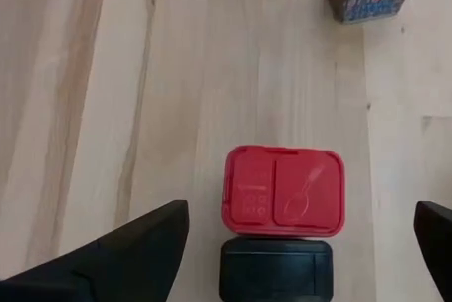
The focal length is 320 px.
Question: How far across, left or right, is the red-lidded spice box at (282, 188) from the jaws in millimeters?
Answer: 5 mm to the left

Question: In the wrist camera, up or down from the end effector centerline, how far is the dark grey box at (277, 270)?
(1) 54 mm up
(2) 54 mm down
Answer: (2) 54 mm down

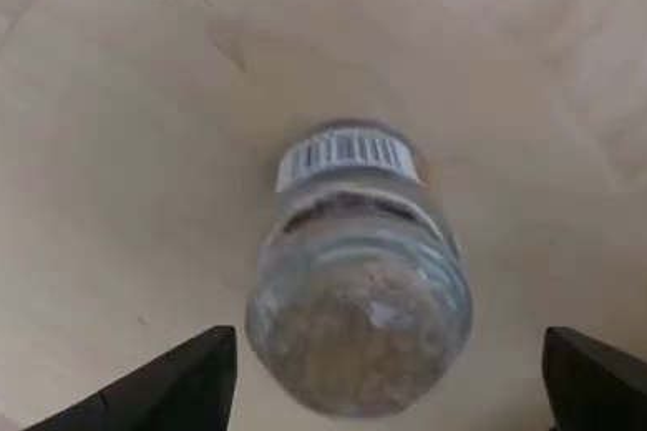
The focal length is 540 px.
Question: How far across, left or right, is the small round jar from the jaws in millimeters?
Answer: 7 mm to the left

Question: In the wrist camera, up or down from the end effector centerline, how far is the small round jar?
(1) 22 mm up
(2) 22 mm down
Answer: (1) 22 mm up

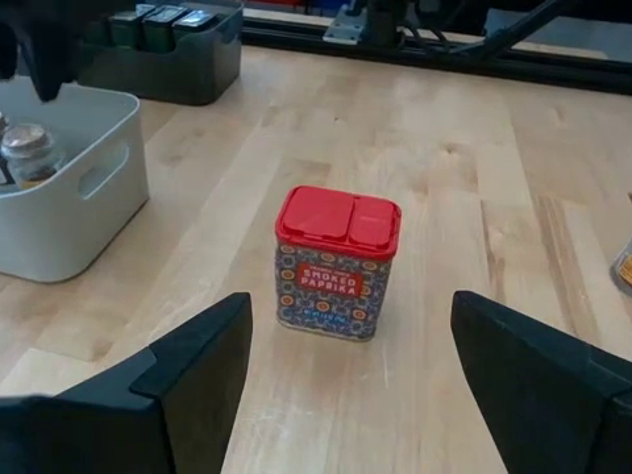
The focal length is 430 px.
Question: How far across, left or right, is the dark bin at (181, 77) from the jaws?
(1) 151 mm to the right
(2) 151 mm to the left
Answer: (2) 151 mm to the left

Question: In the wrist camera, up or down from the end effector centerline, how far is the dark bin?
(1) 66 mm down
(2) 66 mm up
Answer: (2) 66 mm up

